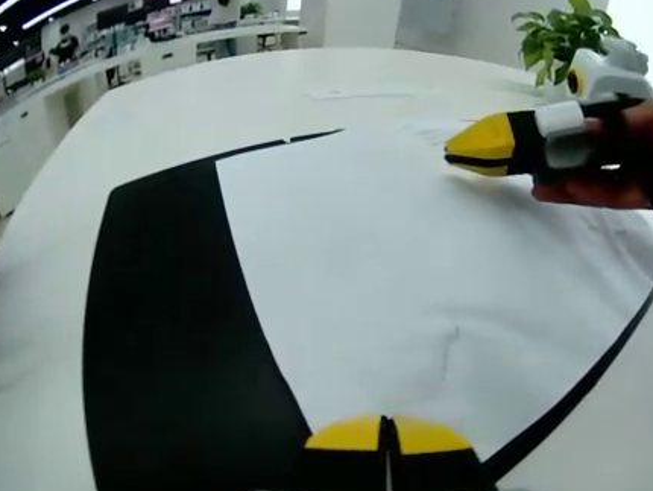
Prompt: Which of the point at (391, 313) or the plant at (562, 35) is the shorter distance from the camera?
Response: point at (391, 313)

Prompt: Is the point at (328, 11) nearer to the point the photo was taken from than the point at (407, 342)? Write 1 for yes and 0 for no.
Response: 0

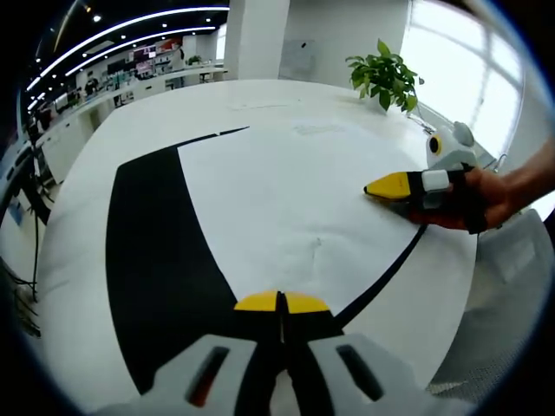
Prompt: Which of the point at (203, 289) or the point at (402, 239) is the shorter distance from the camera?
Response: point at (203, 289)

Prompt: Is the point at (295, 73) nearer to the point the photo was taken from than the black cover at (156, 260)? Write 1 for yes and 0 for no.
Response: 0

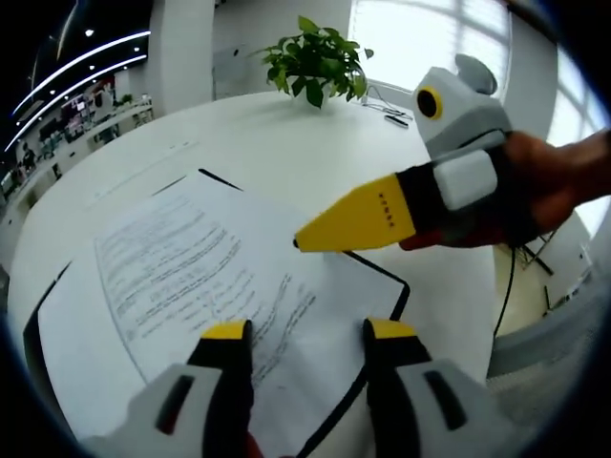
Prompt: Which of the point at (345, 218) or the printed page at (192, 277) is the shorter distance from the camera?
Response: point at (345, 218)

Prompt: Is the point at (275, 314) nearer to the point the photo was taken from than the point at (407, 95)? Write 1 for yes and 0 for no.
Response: 1

